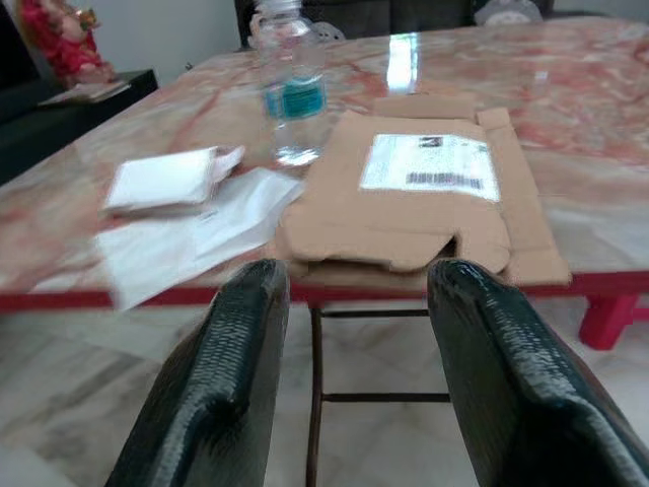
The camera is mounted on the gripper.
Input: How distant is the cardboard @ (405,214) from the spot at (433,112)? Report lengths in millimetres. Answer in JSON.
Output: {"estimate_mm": 222}
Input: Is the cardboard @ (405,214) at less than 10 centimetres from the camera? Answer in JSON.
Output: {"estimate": false}
